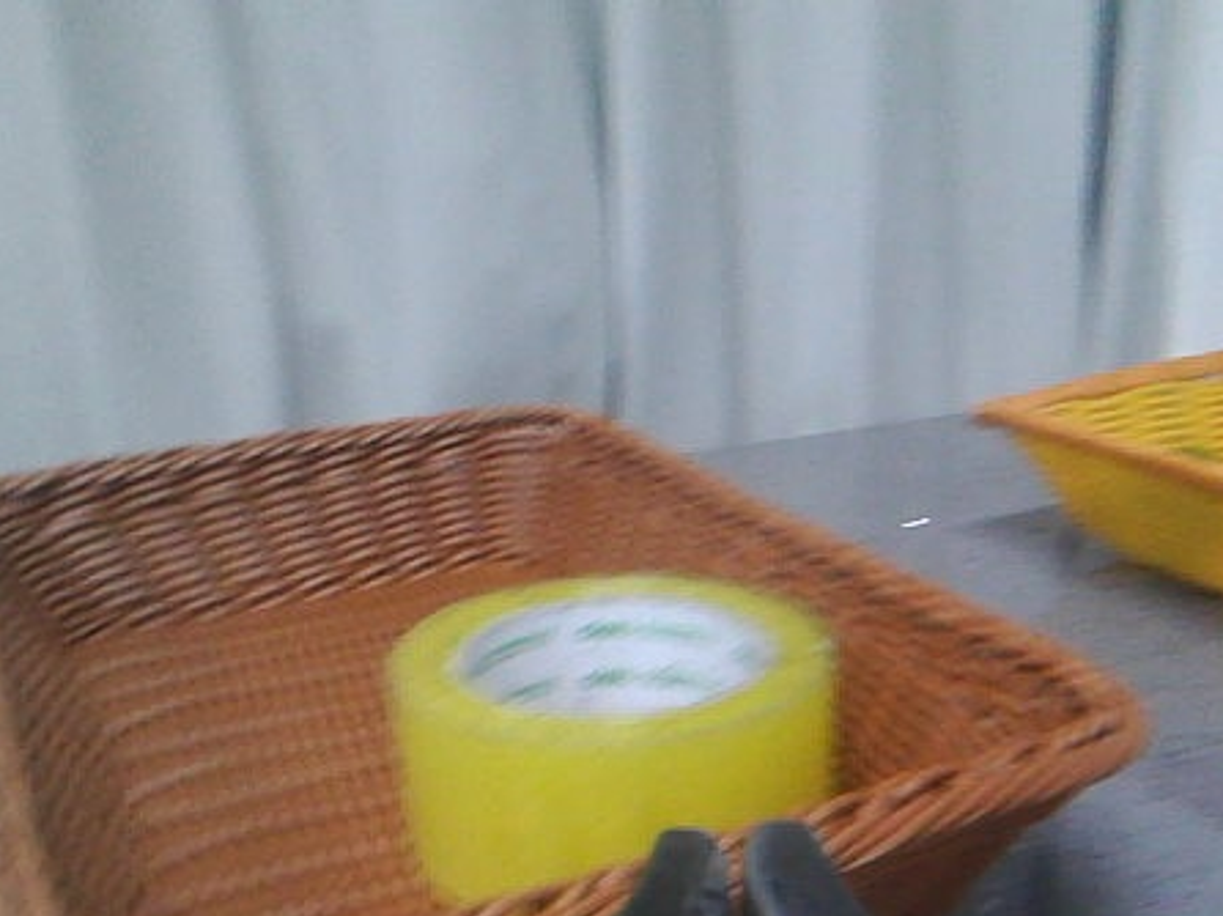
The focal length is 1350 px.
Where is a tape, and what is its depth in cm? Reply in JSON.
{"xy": [706, 728], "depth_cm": 30.0}
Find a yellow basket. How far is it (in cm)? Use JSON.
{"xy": [1144, 451], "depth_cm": 50.4}
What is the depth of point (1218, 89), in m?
0.853
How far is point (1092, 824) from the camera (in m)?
0.386
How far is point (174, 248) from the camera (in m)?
0.599
